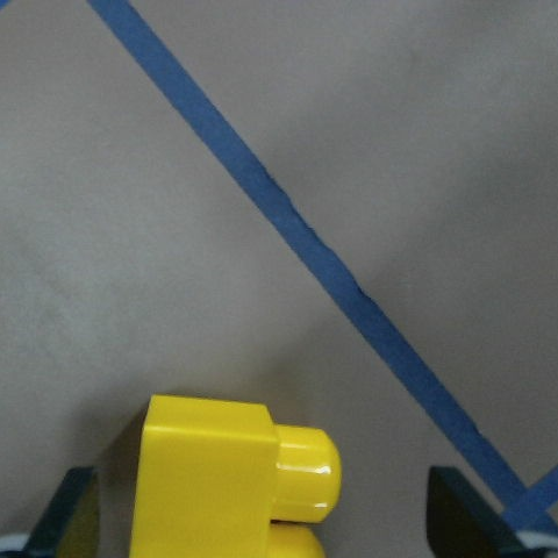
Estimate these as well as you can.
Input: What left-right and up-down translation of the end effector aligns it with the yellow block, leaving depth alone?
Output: Left: 13 mm and up: 8 mm.
